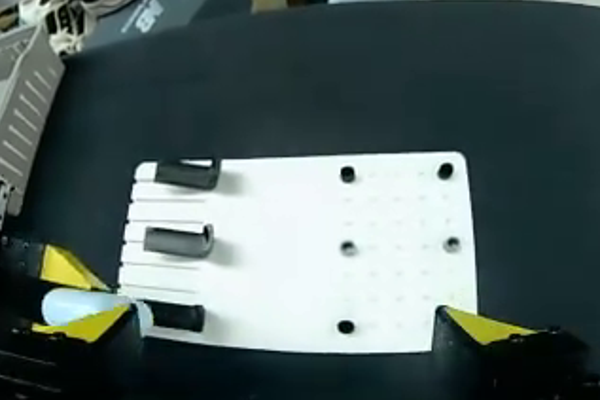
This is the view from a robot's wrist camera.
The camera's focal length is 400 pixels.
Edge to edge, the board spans 6.2 inches.
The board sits 12.0 inches from the camera.
